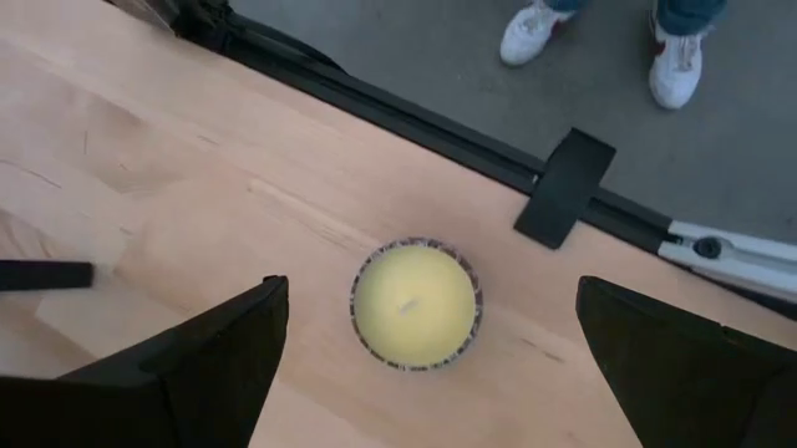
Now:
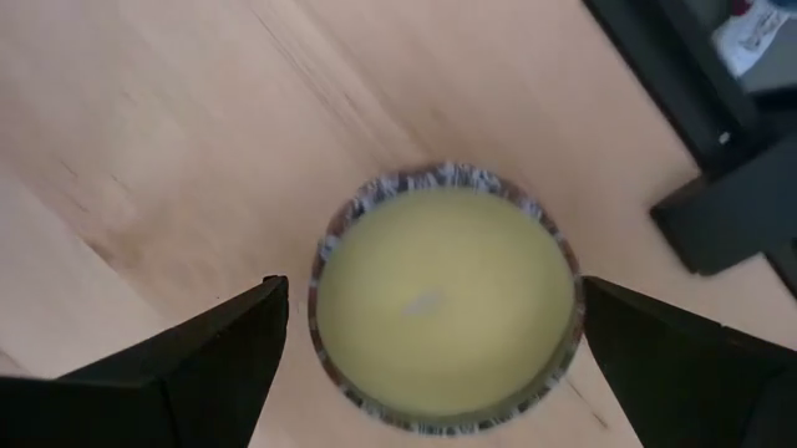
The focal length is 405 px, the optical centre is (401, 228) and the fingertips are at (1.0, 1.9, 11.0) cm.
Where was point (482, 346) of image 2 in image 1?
[437, 321]
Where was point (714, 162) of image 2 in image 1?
[534, 191]
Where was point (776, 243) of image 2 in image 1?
[580, 213]
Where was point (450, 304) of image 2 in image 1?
[415, 305]
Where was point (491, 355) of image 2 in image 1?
[442, 323]
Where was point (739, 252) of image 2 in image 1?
[565, 226]
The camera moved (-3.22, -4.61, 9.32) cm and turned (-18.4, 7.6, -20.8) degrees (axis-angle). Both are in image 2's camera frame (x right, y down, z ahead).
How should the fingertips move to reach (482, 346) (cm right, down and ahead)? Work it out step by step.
In image 1: (437, 321)
Lens distortion: small
Corrected for the turn = (437, 321) rotated by (18.4, -7.6, 20.8) degrees = (372, 189)
Disparity in y = 189 - 346 = -157 px
Pixels from centre = 189 - 228 = -39 px
Depth = (focal length * move down - pixels from centre * move ahead) / disparity = (405 * (-4.61) - (-39) * 9.32) / (-157) = (-1867.05 - (-363.48)) / (-157) = -1503.57 / (-157) = 9.6 cm
Right of the camera = (x - centre x) * depth / focal length = (482 - 401) * 9.6 / 405 = 1.9 cm
Down from the camera = (y - centre y) * depth / focal length = (346 - 228) * 9.6 / 405 = 2.8 cm
From the fingertips = (right, down, depth) - fingertips = (1.9, 2.8, 9.6) - (1.0, 1.9, 11.0) = (0.9, 0.9, -1.4) cm
If I closed now, would that point be between the fingertips? yes
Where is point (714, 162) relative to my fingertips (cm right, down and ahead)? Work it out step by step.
In image 1: (534, 191)
Lens distortion: small
Corrected for the turn = (534, 191) rotated by (18.4, -7.6, 20.8) degrees = (512, 101)
Disparity in x = 512 - 714 = -202 px
Pixels from centre = 512 - 401 = 111 px
Depth = (focal length * move right - pixels from centre * move ahead) / disparity = (405 * (-3.22) - 111 * 9.32) / (-202) = (-1304.1 - 1034.52) / (-202) = -2338.62 / (-202) = 11.6 cm
Right of the camera = (x - centre x) * depth / focal length = (714 - 401) * 11.6 / 405 = 9.0 cm
Down from the camera = (y - centre y) * depth / focal length = (162 - 228) * 11.6 / 405 = -1.9 cm
From the fingertips = (right, down, depth) - fingertips = (9.0, -1.9, 11.6) - (1.0, 1.9, 11.0) = (8.0, -3.8, 0.6) cm
If I closed now, would that point be between the fingertips? no
